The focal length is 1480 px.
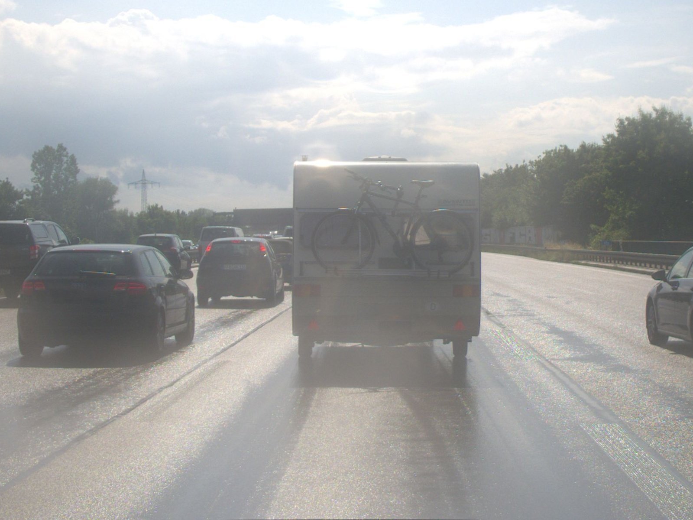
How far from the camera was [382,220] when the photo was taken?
16509 millimetres

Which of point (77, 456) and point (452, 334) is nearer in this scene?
point (77, 456)

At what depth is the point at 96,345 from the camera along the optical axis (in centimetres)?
1739

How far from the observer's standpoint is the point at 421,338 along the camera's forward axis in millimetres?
17017

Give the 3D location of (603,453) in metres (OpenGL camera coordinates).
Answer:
(1.78, -1.33, -10.28)

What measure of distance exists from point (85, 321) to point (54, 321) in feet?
1.18

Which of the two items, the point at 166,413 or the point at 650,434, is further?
the point at 166,413

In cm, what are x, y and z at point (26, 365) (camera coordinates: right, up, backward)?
(-373, -122, -1733)

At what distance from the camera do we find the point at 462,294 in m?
16.4

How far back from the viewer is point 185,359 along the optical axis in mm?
17112

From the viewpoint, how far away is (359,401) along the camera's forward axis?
13376 millimetres

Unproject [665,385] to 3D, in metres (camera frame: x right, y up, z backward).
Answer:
(3.20, -1.25, -14.88)

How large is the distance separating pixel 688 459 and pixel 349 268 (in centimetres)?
694

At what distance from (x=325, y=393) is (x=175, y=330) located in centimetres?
269

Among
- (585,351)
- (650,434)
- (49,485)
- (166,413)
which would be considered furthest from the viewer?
(585,351)

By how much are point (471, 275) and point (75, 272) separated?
475cm

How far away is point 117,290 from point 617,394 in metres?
6.21

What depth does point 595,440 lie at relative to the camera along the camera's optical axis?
423 inches

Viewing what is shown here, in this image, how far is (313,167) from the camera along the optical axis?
55.0 ft

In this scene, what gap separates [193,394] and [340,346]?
291cm

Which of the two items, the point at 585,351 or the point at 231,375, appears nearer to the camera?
the point at 231,375

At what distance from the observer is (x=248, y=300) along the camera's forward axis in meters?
33.3

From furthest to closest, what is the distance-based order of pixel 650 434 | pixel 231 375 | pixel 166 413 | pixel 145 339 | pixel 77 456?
pixel 145 339, pixel 231 375, pixel 166 413, pixel 650 434, pixel 77 456
